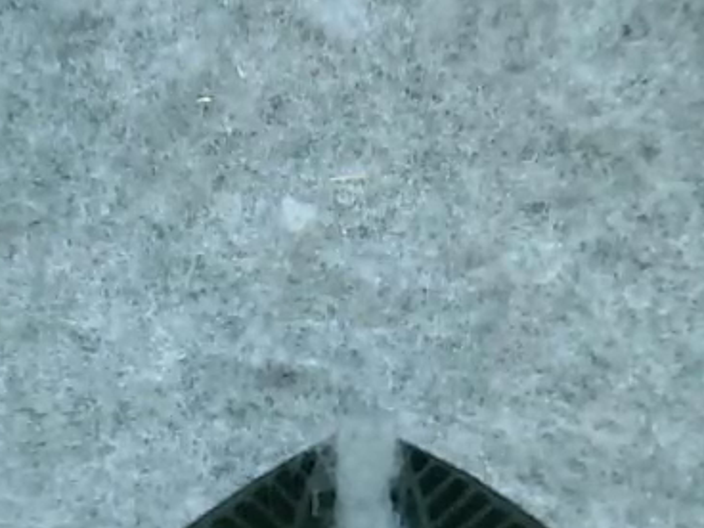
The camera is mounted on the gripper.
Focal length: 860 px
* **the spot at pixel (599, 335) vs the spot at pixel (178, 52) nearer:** the spot at pixel (599, 335)
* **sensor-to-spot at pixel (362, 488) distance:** 5.3 inches
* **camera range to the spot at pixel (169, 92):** 5.8 inches
